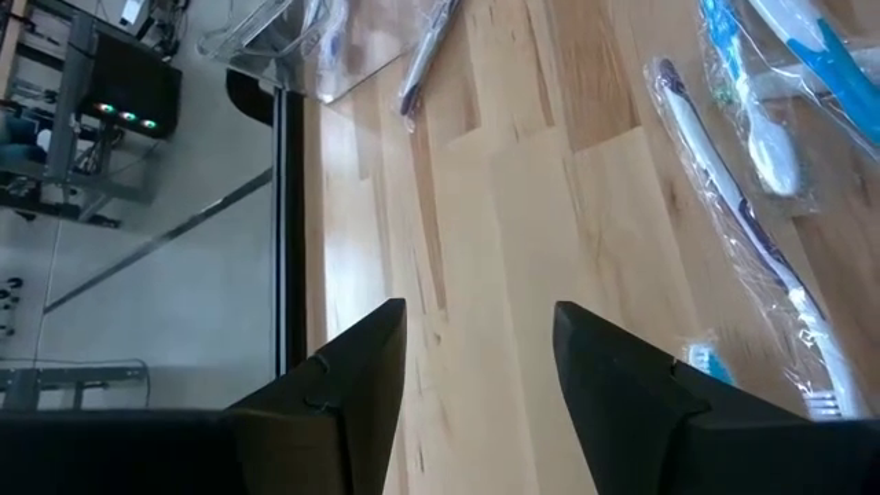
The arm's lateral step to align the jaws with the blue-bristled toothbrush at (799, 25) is 13 cm right.
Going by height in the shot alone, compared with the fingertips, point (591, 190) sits higher.
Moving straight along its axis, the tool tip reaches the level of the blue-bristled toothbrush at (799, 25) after 10 cm.
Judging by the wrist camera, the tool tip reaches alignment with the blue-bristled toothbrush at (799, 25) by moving up.
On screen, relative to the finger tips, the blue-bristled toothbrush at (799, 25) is higher.
